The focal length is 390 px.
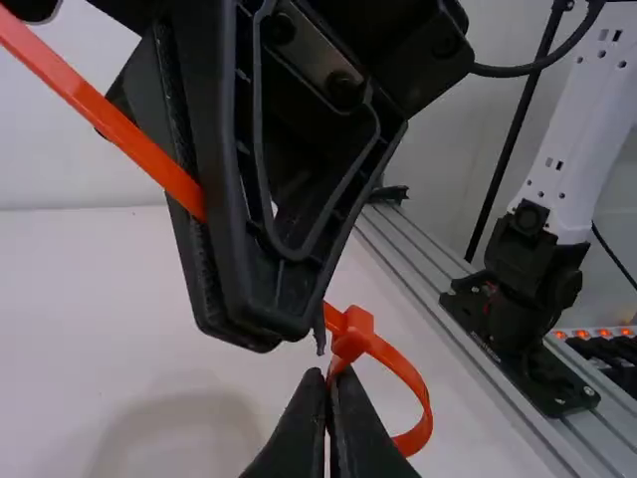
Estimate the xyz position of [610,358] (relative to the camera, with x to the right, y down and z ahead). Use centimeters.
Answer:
(39.2, 15.9, 53.2)

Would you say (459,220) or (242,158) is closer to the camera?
(242,158)

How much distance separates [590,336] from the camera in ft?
1.925

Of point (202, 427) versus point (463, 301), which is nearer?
point (202, 427)

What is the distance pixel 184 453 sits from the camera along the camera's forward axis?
0.342m

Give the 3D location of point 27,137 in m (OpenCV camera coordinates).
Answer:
(-0.533, -0.186, 0.683)

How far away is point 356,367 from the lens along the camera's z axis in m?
0.455

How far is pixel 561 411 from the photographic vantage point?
1.238 ft

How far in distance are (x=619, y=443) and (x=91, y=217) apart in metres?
0.839

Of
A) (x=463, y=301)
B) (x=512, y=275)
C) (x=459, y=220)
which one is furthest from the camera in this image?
(x=459, y=220)

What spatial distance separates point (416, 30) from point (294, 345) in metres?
0.418

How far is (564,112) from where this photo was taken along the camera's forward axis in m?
0.344

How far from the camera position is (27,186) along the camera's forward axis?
72.0 centimetres

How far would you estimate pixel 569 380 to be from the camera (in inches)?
16.09

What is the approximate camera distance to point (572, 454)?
35.0cm

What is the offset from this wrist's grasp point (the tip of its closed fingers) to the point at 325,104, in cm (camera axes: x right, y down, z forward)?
(-0.1, -7.3, 1.3)

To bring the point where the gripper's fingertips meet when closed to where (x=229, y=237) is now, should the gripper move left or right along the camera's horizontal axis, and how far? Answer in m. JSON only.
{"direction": "left", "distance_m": 0.018}

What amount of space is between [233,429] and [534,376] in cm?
31.7

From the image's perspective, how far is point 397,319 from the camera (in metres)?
0.545

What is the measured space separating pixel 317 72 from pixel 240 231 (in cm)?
5.9

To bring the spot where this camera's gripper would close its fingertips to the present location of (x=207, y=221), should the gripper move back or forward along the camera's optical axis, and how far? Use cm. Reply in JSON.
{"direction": "back", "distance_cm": 2.1}

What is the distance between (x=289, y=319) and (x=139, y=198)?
2.693 ft

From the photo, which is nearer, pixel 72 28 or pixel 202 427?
pixel 202 427

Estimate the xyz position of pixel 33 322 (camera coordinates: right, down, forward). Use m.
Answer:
(-0.357, 0.096, 0.467)

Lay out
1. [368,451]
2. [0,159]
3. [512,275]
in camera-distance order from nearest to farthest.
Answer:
1. [368,451]
2. [512,275]
3. [0,159]

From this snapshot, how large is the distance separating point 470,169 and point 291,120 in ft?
3.173

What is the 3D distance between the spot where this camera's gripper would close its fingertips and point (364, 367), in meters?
0.381
